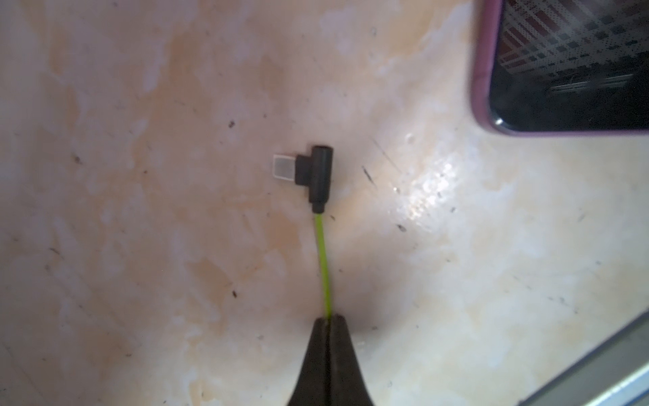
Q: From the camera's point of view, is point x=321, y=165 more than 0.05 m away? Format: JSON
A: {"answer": true}
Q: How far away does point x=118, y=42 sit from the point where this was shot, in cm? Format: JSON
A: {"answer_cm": 7.5}
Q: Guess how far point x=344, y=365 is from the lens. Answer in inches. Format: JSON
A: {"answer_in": 2.7}
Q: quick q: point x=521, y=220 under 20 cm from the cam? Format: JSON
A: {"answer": true}
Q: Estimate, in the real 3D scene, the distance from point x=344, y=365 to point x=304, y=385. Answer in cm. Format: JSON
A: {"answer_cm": 1.3}
